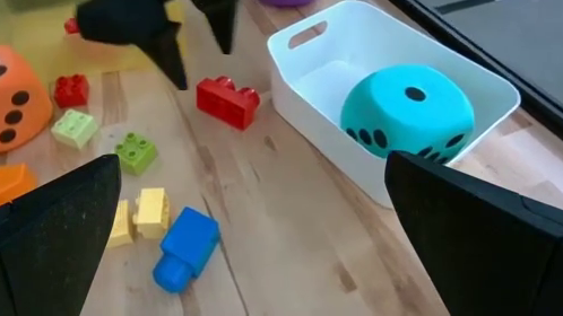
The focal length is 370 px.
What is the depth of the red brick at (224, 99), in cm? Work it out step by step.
Real size ~ 6.8 cm
Opposite edges: (195, 86), (254, 113)
Size in the image = sqrt((254 - 195)**2 + (113 - 86)**2) = 65 px
Depth = focal length * real size / size in the image = 370 * 6.8 / 65 = 38.7 cm
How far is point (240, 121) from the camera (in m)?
0.385
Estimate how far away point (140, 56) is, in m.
0.451
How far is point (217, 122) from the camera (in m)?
0.401
